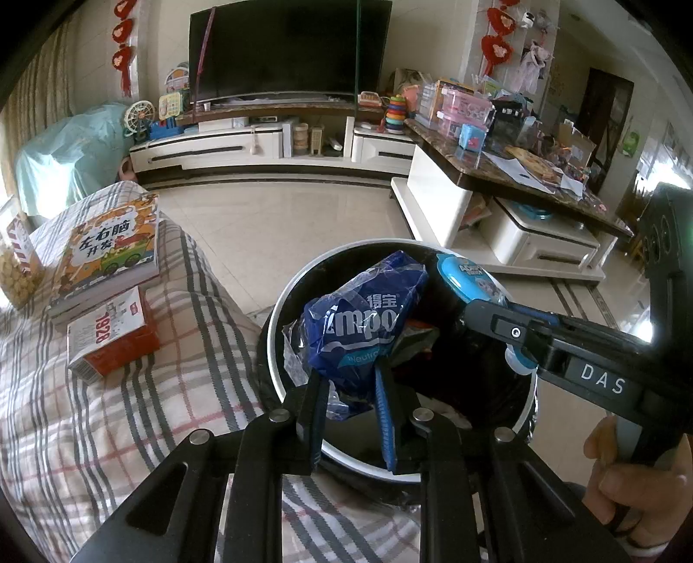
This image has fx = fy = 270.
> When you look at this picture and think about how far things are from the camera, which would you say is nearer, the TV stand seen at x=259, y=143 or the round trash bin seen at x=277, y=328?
The round trash bin
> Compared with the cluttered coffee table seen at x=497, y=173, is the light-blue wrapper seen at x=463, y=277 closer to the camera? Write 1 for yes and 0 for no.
1
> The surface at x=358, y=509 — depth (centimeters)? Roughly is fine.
12 centimeters
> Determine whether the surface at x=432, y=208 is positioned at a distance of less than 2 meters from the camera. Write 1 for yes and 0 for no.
1
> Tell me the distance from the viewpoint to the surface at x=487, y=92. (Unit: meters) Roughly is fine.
0.89 meters
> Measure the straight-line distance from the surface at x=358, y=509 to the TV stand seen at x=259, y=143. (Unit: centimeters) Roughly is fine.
163 centimeters
